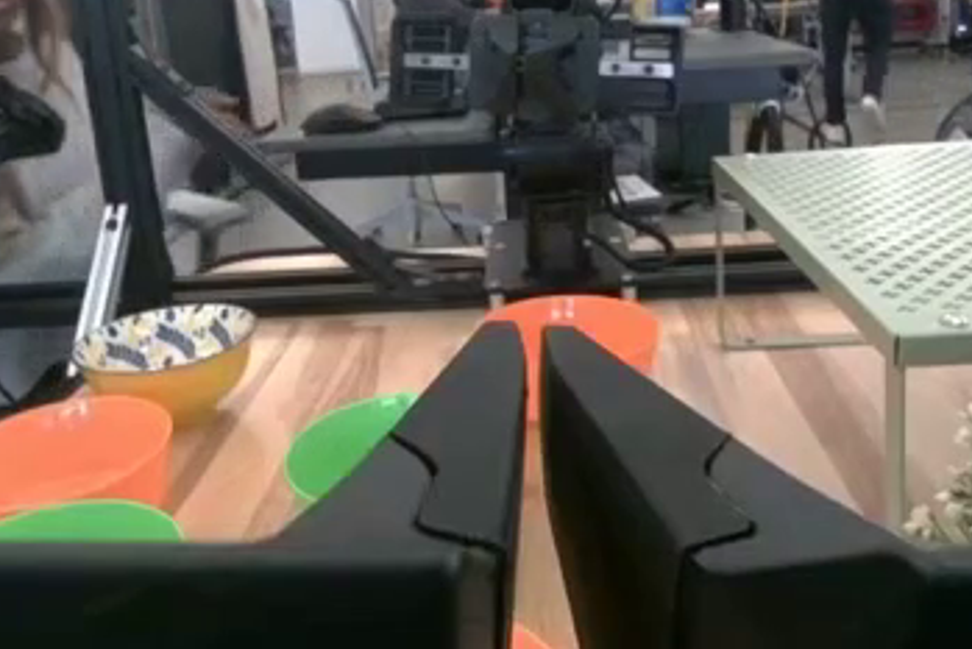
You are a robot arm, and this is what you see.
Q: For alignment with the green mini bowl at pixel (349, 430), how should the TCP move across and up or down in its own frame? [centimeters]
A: 6 left, then 23 down
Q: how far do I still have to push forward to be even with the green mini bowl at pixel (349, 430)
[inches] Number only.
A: 13
